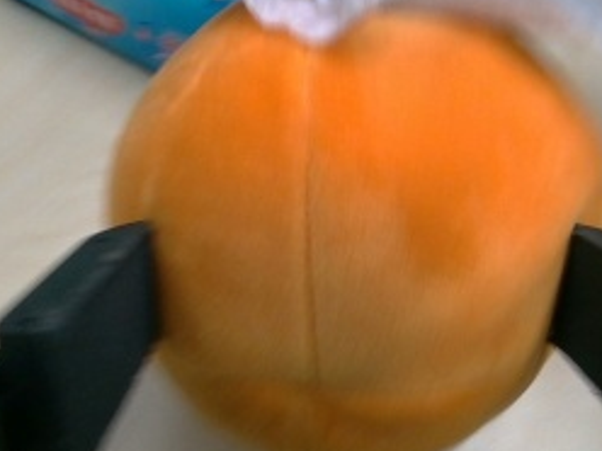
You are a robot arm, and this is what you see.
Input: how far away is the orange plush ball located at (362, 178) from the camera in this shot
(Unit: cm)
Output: 8.2 cm
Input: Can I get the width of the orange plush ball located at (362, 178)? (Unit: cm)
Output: 8.0 cm
